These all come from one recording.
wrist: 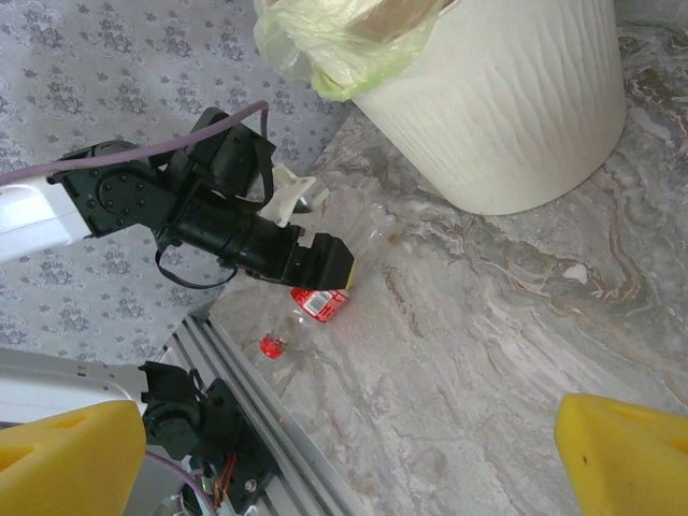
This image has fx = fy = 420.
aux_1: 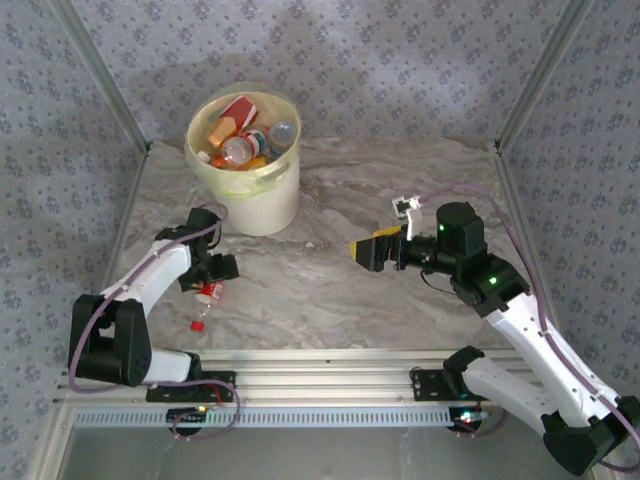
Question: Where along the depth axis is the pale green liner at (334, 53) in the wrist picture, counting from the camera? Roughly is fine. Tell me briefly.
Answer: Close to 32 centimetres.

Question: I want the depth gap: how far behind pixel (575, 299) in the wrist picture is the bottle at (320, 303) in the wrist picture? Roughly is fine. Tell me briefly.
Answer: Around 15 centimetres deeper.

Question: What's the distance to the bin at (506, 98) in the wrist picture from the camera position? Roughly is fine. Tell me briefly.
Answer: 33 centimetres.

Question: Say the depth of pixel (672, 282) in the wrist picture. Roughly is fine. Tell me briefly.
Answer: 33 centimetres or so.

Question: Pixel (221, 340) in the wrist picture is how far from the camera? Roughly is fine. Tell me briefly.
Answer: Looks like 69 centimetres.

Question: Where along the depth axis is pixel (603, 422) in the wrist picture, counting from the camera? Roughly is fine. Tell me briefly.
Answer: Estimated at 8 centimetres.

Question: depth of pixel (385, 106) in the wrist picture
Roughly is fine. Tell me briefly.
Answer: Approximately 36 centimetres.

